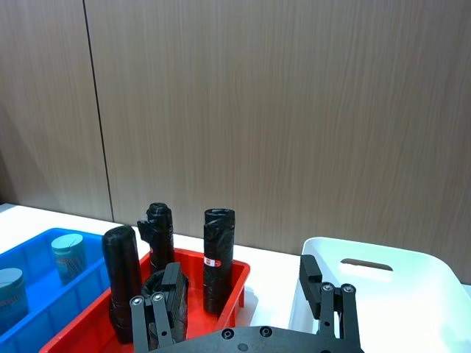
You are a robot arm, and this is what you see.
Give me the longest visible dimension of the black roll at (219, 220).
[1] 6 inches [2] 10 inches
1

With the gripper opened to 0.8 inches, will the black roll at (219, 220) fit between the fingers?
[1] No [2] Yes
1

